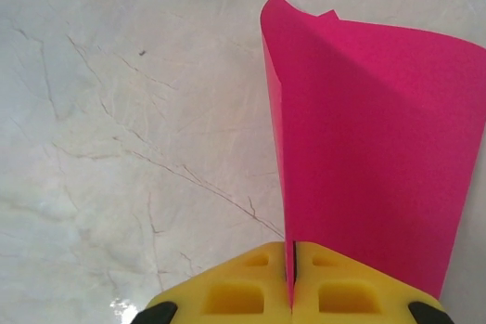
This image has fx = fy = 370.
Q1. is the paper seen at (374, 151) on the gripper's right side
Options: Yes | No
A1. Yes

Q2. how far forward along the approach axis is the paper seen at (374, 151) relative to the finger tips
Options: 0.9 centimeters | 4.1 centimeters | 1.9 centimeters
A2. 4.1 centimeters

